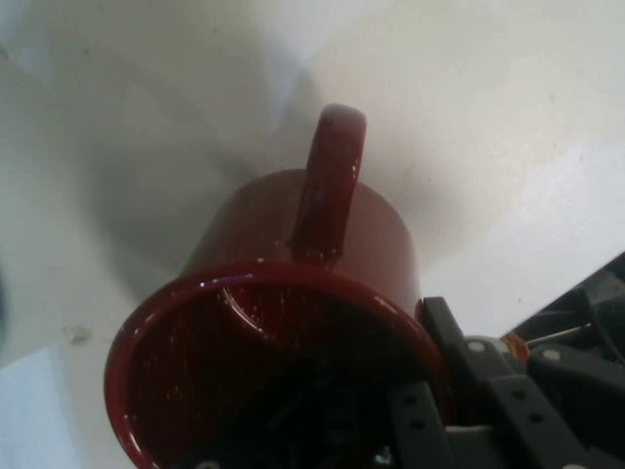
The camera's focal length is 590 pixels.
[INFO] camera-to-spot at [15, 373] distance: 276 millimetres
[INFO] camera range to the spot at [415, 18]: 224 millimetres
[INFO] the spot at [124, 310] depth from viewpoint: 265 millimetres
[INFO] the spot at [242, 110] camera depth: 236 millimetres
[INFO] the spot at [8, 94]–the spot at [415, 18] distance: 162 millimetres
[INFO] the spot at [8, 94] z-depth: 236 millimetres
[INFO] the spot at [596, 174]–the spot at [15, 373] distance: 270 millimetres
